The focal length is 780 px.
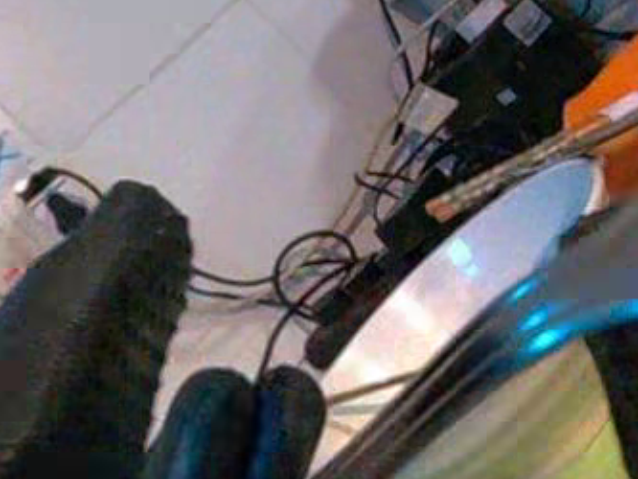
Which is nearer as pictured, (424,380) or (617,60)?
(424,380)

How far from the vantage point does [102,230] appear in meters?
0.092

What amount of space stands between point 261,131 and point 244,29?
11.2cm

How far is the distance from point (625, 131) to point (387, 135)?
50.9 centimetres

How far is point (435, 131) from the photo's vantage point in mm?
689

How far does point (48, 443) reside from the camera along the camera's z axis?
6.4 cm

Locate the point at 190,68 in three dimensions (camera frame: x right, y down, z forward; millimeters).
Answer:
(-136, -182, 800)

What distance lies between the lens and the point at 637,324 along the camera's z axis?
8.0 cm

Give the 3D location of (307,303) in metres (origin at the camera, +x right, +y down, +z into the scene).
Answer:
(-0.012, 0.064, 0.790)

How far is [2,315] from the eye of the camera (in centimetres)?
7.5

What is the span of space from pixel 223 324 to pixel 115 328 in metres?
0.724

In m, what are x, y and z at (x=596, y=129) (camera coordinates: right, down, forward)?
(0.122, -0.048, 0.331)

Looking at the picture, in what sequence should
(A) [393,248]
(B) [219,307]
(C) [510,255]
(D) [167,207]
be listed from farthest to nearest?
(B) [219,307]
(A) [393,248]
(C) [510,255]
(D) [167,207]

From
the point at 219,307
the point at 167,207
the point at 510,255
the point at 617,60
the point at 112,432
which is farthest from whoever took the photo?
the point at 219,307

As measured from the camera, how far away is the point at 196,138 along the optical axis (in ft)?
2.619

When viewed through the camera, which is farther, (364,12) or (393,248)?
(364,12)

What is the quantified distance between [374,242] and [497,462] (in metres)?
0.565

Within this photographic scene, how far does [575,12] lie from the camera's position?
0.645 meters

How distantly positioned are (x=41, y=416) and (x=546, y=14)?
65.0 centimetres

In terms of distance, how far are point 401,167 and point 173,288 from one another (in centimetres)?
74.1

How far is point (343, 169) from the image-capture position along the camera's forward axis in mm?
823

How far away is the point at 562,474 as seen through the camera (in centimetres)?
26.0

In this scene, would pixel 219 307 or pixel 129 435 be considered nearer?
pixel 129 435
